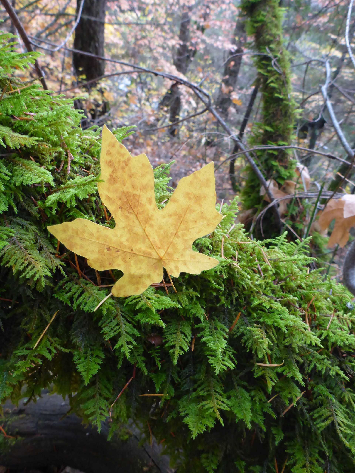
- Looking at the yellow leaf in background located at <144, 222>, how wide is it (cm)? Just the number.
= 11.0
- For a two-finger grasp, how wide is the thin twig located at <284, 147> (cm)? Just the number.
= 0.4
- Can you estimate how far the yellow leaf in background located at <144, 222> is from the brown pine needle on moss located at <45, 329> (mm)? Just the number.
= 98
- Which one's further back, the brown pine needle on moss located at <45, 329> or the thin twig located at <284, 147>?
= thin twig
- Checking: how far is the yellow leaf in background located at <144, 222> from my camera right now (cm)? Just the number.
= 19.7
